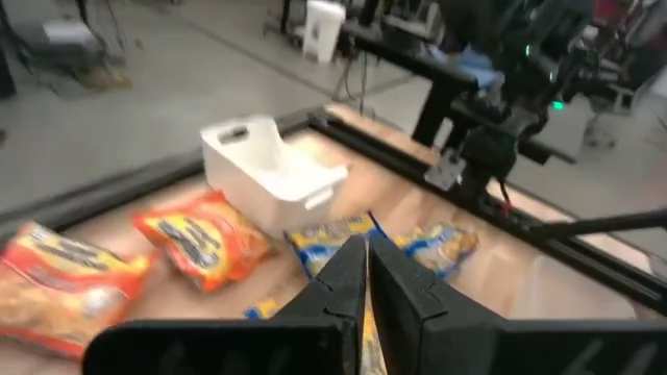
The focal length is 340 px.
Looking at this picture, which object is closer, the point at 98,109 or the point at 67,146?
the point at 67,146

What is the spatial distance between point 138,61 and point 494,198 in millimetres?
3137

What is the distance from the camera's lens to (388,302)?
0.263 feet

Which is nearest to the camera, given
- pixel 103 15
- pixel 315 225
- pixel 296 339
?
pixel 296 339

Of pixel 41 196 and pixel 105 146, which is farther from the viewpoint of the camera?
pixel 105 146

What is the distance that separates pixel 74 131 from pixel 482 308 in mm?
2418

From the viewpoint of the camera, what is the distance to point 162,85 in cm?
260.5

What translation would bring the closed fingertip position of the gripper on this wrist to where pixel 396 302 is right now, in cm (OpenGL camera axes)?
(0.3, -0.5, 3.6)

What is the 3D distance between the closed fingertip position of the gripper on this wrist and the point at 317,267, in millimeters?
311

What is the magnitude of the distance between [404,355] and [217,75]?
3.31 metres

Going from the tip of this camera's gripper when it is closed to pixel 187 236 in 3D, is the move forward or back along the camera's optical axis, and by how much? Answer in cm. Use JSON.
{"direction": "forward", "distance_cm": 27.7}

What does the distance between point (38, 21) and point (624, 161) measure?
18.817 ft

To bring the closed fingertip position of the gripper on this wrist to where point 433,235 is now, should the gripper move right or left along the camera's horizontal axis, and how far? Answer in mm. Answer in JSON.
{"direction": "right", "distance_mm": 130}

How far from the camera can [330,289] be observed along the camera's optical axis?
0.07 meters

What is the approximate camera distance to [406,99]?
143.17 inches

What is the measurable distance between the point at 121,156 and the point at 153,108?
614 mm

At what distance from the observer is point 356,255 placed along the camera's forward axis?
0.09 meters

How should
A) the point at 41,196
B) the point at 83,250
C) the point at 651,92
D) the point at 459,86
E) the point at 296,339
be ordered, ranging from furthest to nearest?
the point at 651,92 → the point at 41,196 → the point at 459,86 → the point at 83,250 → the point at 296,339

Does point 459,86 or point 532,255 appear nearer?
point 532,255

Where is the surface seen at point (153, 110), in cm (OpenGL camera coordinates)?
(-124.8, 54.5, -229.0)

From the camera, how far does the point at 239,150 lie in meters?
0.53

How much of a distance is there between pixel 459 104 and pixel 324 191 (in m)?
0.68

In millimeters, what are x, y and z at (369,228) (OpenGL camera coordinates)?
(47, -54, -486)

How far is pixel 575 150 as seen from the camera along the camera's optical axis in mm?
908

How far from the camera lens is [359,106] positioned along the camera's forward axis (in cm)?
318.8

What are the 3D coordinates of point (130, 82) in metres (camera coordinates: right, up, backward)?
(-1.541, 0.809, -2.507)

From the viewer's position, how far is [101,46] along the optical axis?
9.067 feet
